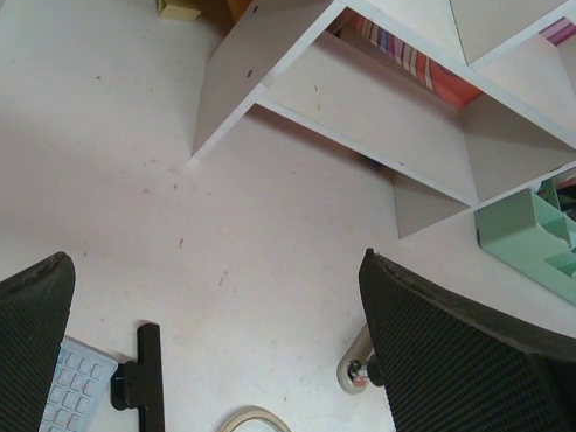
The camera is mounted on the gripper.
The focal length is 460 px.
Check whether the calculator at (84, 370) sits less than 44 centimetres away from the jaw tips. yes
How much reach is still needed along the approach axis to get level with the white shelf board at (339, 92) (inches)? Approximately 12.7 inches.
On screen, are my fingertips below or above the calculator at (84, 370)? The fingertips appear above the calculator at (84, 370) in the photo.
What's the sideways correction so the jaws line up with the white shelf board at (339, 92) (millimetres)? 128 millimetres right, approximately.
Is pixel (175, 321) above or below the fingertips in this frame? Pixel (175, 321) appears below the fingertips in the frame.
